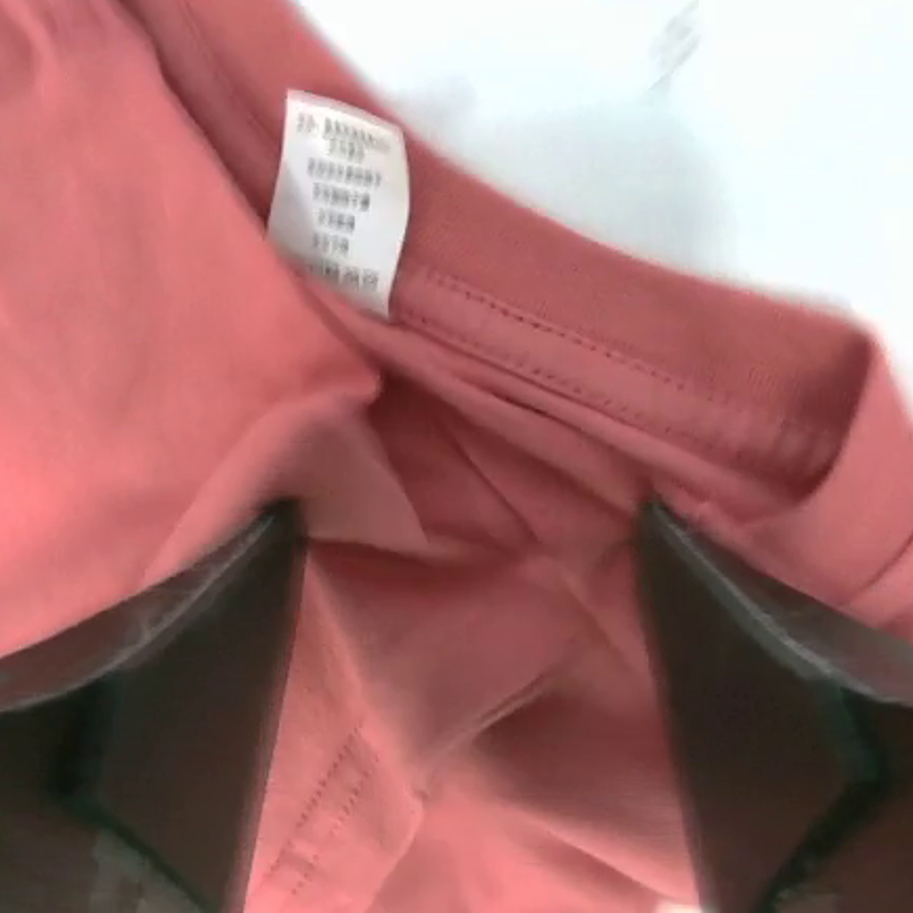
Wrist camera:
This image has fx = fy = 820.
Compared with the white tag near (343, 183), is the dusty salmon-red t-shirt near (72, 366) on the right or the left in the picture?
left
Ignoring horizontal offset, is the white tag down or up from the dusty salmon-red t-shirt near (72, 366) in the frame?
up
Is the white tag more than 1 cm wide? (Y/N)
Y
